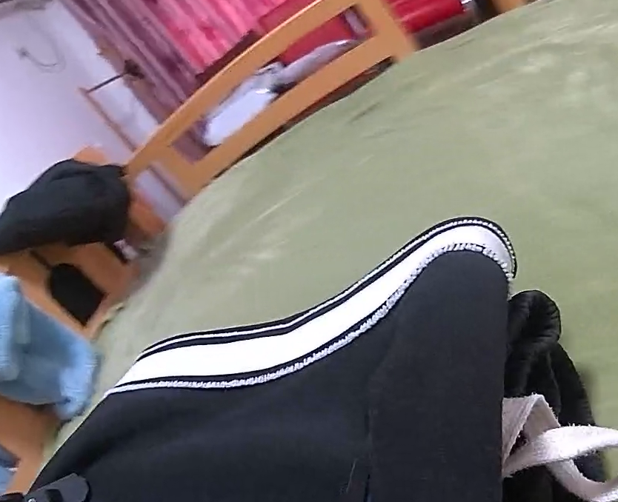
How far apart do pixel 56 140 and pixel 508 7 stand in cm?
192.9

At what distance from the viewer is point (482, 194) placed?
1.285 feet

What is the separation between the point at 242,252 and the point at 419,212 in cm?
35.3

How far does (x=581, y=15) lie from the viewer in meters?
0.654

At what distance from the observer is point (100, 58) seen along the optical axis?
2.456 m

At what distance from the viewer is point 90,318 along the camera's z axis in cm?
110.3

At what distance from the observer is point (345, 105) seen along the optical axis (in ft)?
3.234

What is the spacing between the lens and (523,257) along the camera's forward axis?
0.294m

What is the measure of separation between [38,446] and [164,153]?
2.610 ft

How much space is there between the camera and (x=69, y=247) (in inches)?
43.83

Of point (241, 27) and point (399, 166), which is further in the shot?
point (241, 27)

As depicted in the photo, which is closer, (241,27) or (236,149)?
(236,149)

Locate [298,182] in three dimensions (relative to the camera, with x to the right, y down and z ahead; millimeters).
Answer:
(-20, -120, 800)

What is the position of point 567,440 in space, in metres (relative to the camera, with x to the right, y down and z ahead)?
(0.071, 0.051, 0.105)

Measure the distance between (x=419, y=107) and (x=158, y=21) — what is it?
2.189m

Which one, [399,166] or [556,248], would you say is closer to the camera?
[556,248]

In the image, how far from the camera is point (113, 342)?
37.62 inches

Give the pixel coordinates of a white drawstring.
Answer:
(587, 453)
